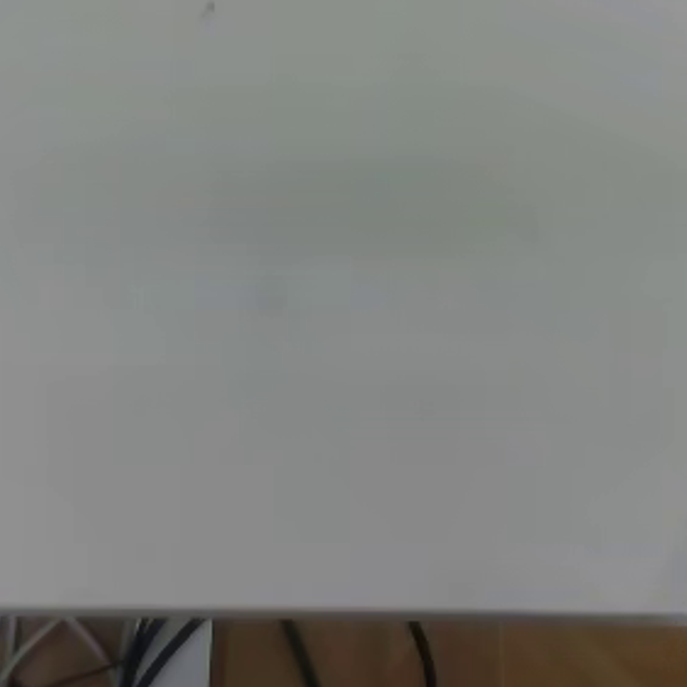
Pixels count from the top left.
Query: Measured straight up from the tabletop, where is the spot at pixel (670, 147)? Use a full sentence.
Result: Measured up from the tabletop, the spot at pixel (670, 147) is at 0.000 metres.
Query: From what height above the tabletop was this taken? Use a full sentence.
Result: The lens's height over the tabletop is 0.484 metres.
